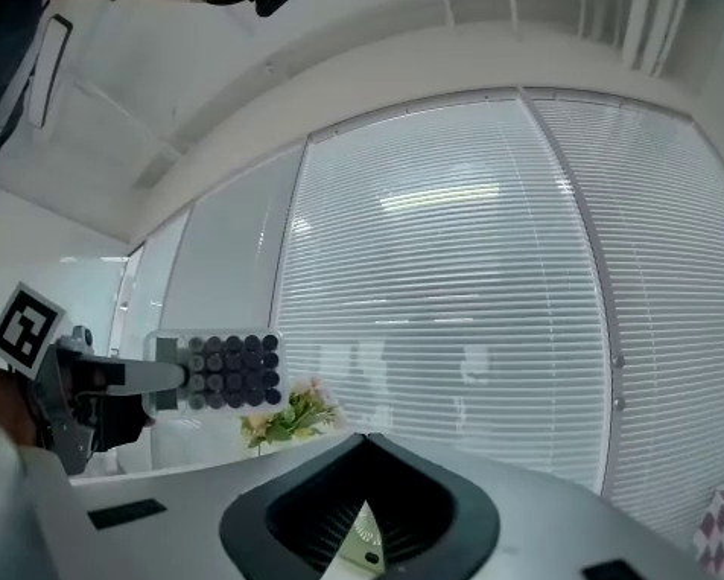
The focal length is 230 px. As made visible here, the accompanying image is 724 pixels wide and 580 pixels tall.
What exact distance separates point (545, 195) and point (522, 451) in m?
0.71

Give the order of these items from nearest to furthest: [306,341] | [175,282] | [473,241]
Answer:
[473,241], [306,341], [175,282]

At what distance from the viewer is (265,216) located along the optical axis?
104.3 centimetres

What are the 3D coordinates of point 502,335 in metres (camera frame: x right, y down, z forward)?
(0.350, 0.108, 0.505)

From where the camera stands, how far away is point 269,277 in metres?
0.91

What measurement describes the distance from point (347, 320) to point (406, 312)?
0.614ft

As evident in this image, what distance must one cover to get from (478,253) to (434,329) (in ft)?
0.80

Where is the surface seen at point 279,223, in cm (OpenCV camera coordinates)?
(-36.5, -30.0, 98.4)

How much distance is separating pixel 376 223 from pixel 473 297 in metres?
0.40

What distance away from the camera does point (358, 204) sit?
81.6 centimetres

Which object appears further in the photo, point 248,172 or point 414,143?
point 248,172

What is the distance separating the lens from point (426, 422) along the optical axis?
0.52m

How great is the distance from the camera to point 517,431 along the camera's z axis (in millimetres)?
419

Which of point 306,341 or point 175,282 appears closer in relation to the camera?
point 306,341

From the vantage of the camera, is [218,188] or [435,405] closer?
[435,405]

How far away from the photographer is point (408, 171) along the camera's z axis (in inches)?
30.32

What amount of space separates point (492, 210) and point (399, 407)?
0.62 meters

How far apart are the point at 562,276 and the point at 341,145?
99.2cm

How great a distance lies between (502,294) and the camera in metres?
0.53

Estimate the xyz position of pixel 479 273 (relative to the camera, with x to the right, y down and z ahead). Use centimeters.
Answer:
(31.5, -5.0, 57.3)

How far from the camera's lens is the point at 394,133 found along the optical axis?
0.86m

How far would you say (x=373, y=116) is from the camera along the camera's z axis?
3.117 feet

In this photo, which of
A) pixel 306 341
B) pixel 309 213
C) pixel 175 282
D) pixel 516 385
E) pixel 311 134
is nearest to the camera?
pixel 516 385
